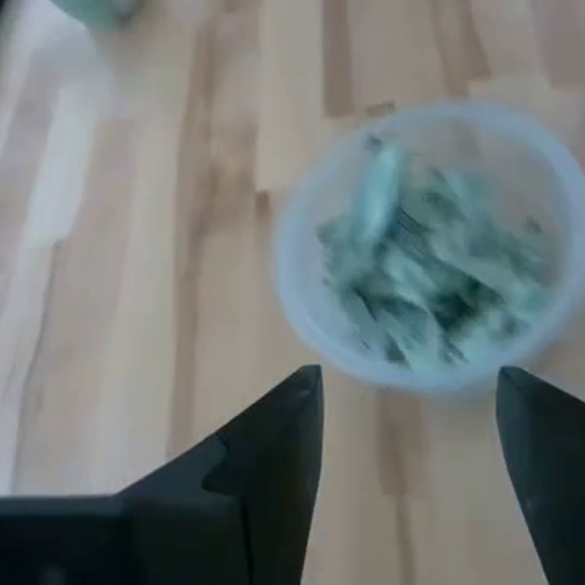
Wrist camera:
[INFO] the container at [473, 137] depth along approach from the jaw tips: 4.4 inches
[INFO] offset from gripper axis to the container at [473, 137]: right: 1.2 inches, then up: 1.8 inches
